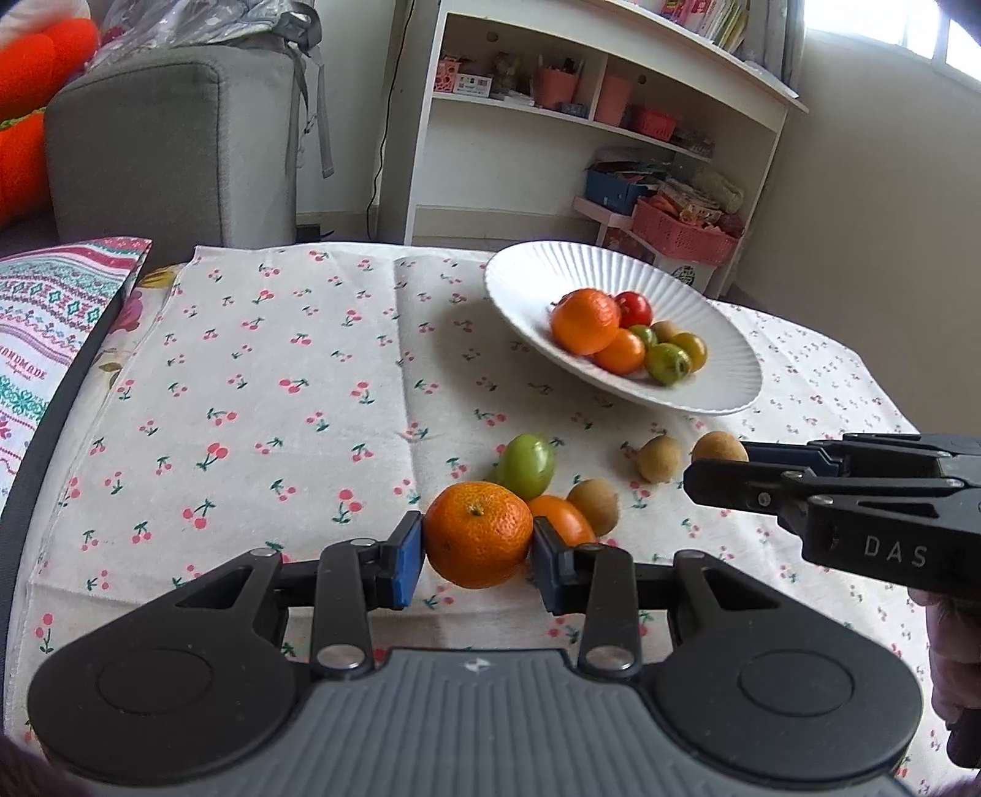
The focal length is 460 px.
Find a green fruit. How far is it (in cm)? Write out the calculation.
Position in the image: (525, 466)
Opposite edges: (504, 450), (551, 480)
Size in pixels = √((551 - 504)² + (480 - 450)²) = 56 px
True size ≈ 2.7 cm
Distance = focal length · true size / size in pixels = 460 · 2.7 / 56 = 22.2 cm
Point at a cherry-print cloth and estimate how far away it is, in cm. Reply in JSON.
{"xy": [276, 393], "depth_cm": 24.2}
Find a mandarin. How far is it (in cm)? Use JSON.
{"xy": [479, 532], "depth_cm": 13.3}
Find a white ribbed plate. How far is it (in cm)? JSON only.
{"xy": [724, 344], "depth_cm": 31.8}
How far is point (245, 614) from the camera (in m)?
0.067
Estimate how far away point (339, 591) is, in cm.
7.9
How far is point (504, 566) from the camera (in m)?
0.133
